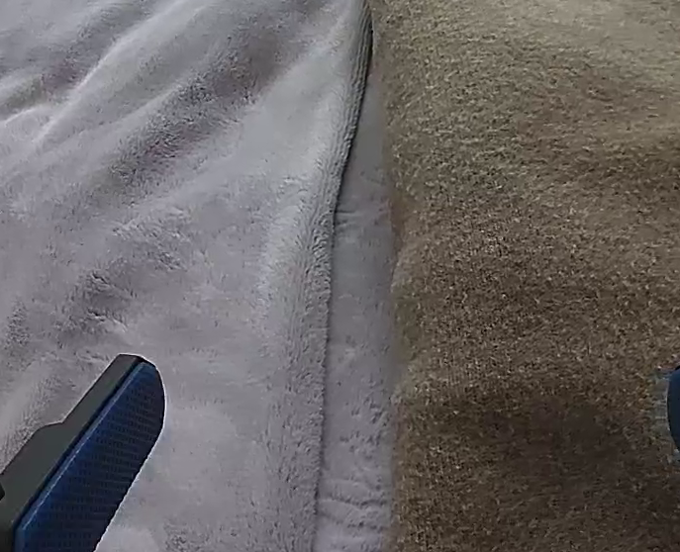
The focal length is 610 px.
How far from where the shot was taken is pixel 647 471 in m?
0.13

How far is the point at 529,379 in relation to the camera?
0.14m

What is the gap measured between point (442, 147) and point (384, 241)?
5.3 centimetres

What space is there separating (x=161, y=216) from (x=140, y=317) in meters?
0.04

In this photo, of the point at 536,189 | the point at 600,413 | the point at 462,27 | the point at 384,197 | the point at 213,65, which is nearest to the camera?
the point at 600,413

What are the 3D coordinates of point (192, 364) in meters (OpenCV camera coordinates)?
(-0.052, 0.032, 0.210)

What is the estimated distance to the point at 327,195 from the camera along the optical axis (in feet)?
0.75

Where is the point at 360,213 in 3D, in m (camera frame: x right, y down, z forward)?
(0.008, -0.023, 0.227)

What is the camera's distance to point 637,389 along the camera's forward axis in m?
0.14

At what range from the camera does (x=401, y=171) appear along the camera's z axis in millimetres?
189

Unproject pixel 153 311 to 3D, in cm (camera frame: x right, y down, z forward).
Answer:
(-7.0, 1.4, 22.2)

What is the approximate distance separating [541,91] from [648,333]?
0.277 ft

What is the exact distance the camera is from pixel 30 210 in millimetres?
244

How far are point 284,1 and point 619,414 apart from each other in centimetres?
24.5

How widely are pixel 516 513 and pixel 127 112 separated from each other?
232 millimetres

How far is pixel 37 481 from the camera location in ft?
0.25

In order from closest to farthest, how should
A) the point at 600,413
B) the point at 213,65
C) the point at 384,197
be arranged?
the point at 600,413 → the point at 384,197 → the point at 213,65

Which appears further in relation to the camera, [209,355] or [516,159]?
[209,355]

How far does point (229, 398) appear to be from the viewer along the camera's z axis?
20.0 centimetres

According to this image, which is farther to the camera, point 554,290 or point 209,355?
point 209,355

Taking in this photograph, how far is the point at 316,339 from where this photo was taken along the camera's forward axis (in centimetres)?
20.5

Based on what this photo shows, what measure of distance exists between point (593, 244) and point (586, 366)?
3.4 cm

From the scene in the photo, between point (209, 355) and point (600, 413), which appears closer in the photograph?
point (600, 413)
